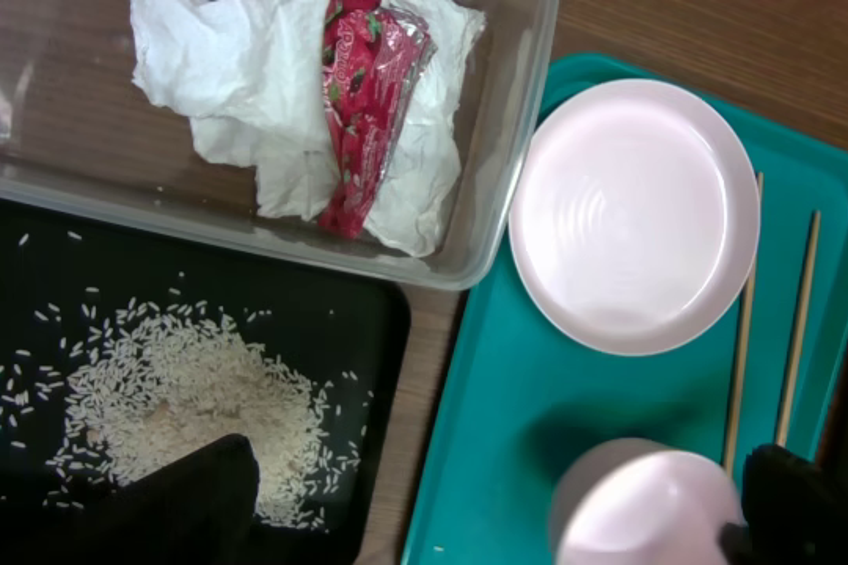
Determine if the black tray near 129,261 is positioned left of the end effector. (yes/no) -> Yes
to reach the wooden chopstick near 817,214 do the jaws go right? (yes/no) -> Yes
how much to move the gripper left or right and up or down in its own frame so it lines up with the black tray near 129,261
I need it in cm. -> Go 21.6cm left and 4.5cm down.
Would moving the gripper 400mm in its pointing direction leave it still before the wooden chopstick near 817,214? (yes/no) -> No
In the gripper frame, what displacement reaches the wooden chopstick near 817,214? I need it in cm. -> Shift 24.9cm right, 5.4cm down and 31.4cm forward.
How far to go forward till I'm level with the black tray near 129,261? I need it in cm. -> Estimated 19.8cm.
